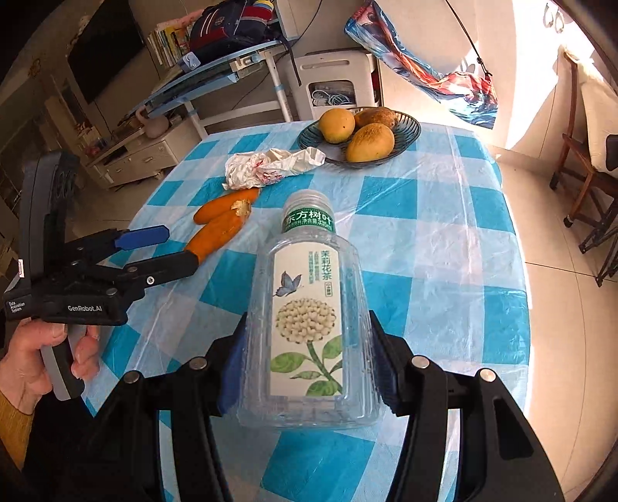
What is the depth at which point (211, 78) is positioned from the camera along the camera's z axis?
2.209ft

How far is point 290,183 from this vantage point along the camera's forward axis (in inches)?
9.89

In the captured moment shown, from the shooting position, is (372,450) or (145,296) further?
(145,296)

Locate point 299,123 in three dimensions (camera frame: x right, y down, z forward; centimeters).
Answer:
(-1.6, -21.6, 33.7)

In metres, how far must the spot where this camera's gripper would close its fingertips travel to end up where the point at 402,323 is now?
0.059

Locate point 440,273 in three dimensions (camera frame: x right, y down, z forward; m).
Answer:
(0.093, 0.010, 0.150)

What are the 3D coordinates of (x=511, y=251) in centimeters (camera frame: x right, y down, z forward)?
(16.4, -0.6, 14.0)

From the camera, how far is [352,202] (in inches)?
8.36

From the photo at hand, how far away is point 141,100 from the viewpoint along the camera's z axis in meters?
1.187

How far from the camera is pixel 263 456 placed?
10.7 centimetres

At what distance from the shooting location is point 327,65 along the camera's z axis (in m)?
0.701

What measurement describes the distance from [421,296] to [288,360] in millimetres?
106

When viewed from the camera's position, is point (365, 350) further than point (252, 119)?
No

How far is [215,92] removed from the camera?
1109mm

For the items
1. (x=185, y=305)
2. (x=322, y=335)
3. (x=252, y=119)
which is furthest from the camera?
(x=252, y=119)

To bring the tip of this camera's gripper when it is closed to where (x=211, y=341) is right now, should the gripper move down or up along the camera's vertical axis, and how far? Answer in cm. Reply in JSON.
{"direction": "down", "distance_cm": 2.7}

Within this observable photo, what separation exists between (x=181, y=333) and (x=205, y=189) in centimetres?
19.8

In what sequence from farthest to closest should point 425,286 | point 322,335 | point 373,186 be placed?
point 373,186 > point 425,286 > point 322,335

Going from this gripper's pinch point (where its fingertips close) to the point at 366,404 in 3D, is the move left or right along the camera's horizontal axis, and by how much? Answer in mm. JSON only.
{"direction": "right", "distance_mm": 19}

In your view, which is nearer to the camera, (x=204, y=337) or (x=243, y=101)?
(x=204, y=337)

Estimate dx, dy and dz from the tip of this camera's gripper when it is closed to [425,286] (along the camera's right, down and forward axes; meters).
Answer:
(0.079, -0.018, 0.020)

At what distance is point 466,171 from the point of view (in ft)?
0.658

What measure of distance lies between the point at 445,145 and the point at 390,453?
0.309 meters

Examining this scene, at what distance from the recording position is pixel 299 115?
37.30 inches

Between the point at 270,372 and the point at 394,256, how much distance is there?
12.6 centimetres

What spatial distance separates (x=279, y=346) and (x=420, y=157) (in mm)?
248

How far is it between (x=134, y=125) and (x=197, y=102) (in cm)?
46.0
